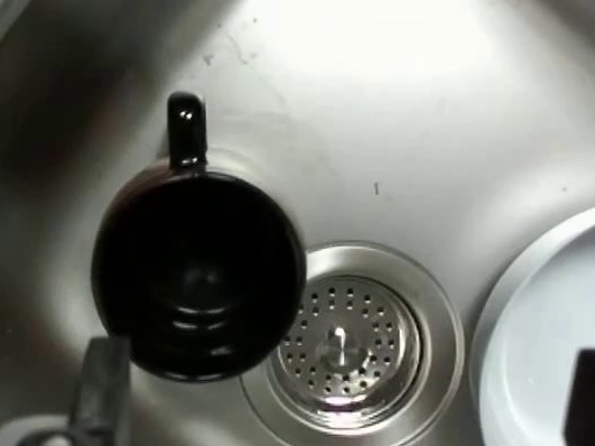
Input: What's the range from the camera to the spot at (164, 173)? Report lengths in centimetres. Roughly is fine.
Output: 34
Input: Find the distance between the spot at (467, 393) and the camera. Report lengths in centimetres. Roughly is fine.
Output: 43
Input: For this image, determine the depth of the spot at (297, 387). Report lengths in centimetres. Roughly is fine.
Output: 42
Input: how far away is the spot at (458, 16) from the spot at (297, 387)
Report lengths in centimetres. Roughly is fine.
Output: 20
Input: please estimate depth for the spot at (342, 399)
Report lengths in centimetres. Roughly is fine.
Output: 42
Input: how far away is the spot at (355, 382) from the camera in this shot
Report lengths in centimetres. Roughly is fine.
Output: 42
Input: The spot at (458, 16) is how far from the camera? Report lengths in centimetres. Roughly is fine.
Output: 42
